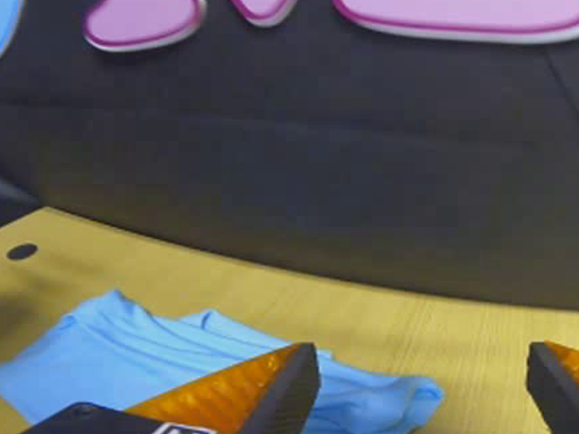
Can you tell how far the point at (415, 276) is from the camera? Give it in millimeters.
420 mm
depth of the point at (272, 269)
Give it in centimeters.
52.4 cm
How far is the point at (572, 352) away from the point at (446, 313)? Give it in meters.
0.320 m
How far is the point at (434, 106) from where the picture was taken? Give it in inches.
10.3 in
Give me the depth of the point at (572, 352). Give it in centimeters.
11.0 cm
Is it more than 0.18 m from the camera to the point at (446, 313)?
yes
